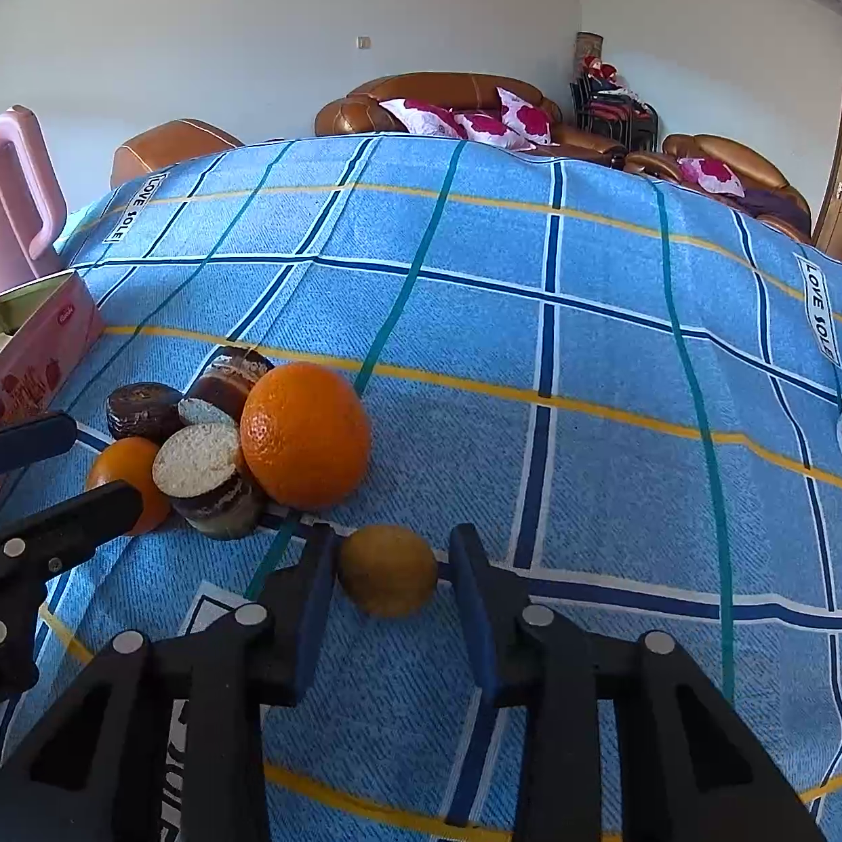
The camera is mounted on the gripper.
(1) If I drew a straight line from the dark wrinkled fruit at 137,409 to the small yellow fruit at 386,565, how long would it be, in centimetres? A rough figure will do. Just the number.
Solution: 11
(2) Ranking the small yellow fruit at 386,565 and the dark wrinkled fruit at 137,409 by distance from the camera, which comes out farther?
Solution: dark wrinkled fruit
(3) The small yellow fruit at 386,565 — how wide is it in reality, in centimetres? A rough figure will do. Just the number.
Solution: 3
